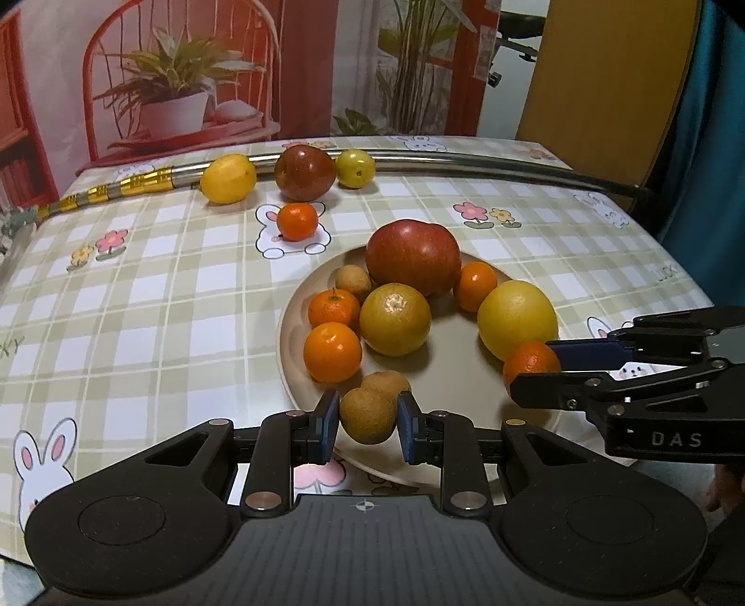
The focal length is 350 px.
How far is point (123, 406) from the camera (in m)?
0.188
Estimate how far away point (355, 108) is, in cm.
67.7
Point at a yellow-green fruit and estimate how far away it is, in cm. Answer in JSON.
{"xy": [228, 179], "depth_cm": 32.0}
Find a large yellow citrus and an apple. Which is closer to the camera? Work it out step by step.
Large yellow citrus: at (516, 314), depth ~ 20.5 cm
Apple: at (412, 253), depth ~ 22.8 cm
Depths: 20.5 < 22.8
Answer: large yellow citrus
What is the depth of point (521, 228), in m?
0.370
